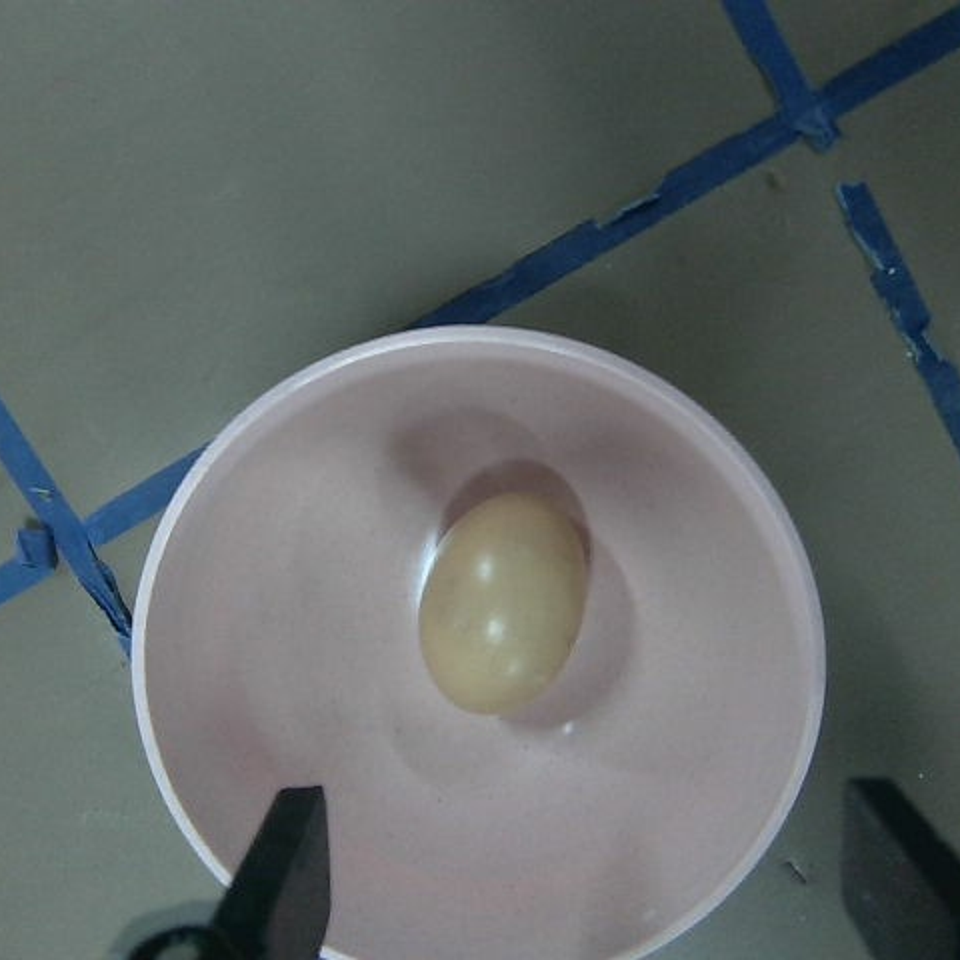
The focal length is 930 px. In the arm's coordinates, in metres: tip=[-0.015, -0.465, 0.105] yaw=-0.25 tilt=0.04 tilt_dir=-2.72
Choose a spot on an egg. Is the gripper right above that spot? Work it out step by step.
Egg: pixel (505, 595)
Where the gripper would land: (567, 678)
Error right in the image ≈ -0.016 m
Error up in the image ≈ 0.022 m
Image right, in the arm's axes = (cos(yaw), sin(yaw)) = (cos(-0.25), sin(-0.25)) = (0.969, -0.247)
Image up, in the arm's axes = (-sin(yaw), cos(yaw)) = (0.247, 0.969)
Move = error right × image right + error up × image up = -0.016 × (0.969, -0.247) + 0.022 × (0.247, 0.969) = (-0.010, 0.025) m
Target = tip + move = (-0.015, -0.465) + (-0.010, 0.025) = (-0.025, -0.440) m
Length of the move = √((-0.010)² + 0.025²) = 0.027 m
Lined up (within 0.02 m)? 0.027 ≥ 0.02, so no
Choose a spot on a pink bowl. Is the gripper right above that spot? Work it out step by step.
Pink bowl: pixel (579, 825)
Where the gripper would land: (567, 678)
Error right in the image ≈ 0.003 m
Error up in the image ≈ -0.041 m
Image right, in the arm's axes = (cos(yaw), sin(yaw)) = (cos(-0.25), sin(-0.25)) = (0.969, -0.247)
Image up, in the arm's axes = (-sin(yaw), cos(yaw)) = (0.247, 0.969)
Move = error right × image right + error up × image up = 0.003 × (0.969, -0.247) + (-0.041) × (0.247, 0.969) = (-0.007, -0.040) m
Target = tip + move = (-0.015, -0.465) + (-0.007, -0.040) = (-0.022, -0.505) m
Length of the move = √((-0.007)² + (-0.040)²) = 0.041 m
Lined up (within 0.02 m)? 0.041 ≥ 0.02, so no
